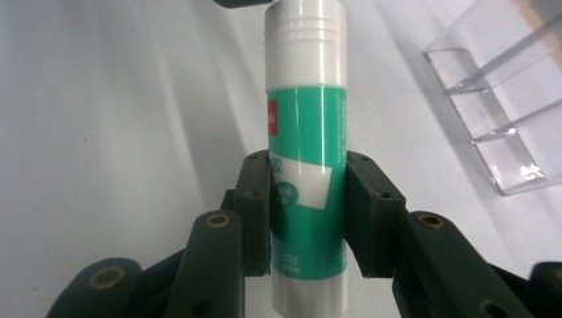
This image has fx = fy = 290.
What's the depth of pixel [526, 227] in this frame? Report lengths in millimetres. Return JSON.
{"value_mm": 197}
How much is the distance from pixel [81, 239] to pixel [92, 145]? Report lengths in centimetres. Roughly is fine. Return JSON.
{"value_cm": 4}
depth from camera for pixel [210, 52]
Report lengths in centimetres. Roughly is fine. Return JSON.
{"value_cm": 17}
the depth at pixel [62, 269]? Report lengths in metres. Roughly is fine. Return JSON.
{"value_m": 0.11}
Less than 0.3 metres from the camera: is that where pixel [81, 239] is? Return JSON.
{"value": true}
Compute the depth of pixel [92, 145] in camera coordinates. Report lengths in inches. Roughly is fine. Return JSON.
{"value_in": 5}
